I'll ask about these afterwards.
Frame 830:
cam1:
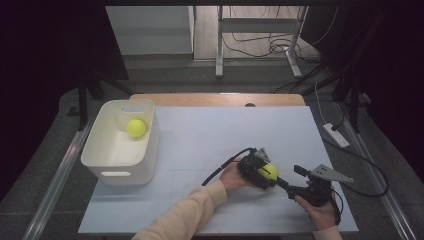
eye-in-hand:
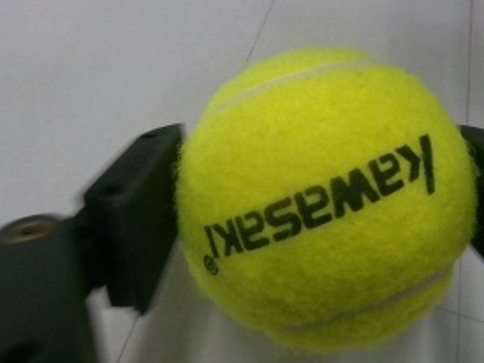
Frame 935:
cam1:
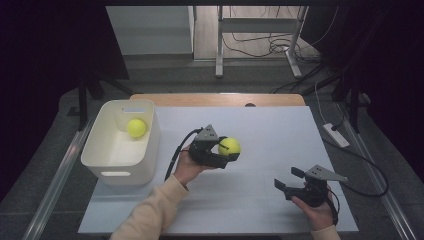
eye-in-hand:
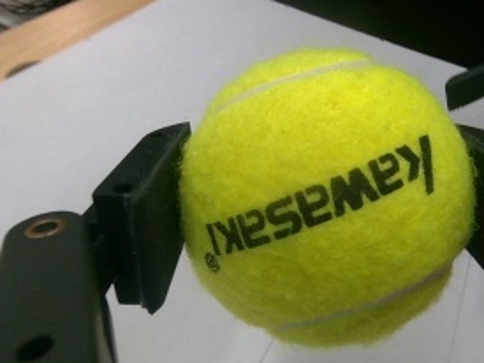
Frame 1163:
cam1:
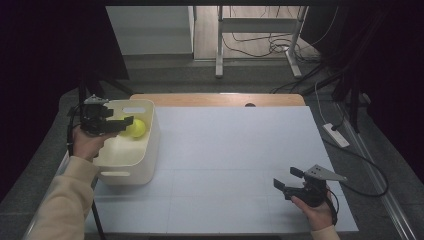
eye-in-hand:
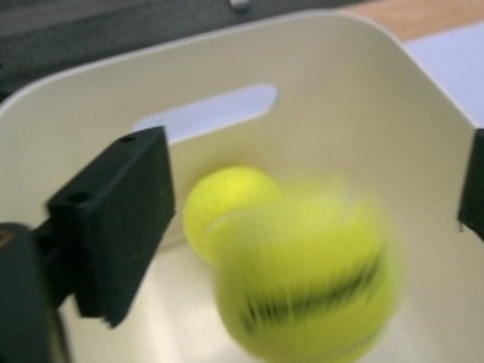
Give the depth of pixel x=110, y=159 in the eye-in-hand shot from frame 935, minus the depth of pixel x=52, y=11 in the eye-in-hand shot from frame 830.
0.14m.

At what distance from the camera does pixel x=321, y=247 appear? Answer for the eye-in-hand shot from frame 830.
About 0.06m.

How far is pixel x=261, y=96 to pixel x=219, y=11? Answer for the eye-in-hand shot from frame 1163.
About 1.29m.

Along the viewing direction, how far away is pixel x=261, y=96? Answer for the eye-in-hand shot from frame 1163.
About 0.35m.

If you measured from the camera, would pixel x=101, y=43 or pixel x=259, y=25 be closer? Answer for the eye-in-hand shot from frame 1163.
Pixel x=259, y=25.

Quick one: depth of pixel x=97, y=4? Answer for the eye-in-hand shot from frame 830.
About 0.16m.

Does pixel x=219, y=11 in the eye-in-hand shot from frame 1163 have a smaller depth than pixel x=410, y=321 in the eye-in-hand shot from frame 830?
No.

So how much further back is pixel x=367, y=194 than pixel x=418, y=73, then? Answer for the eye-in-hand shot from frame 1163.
About 0.09m.

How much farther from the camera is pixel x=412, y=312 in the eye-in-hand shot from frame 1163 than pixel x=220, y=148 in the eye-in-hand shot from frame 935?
0.17m.

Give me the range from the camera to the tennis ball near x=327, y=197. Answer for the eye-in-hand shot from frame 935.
About 0.06m.

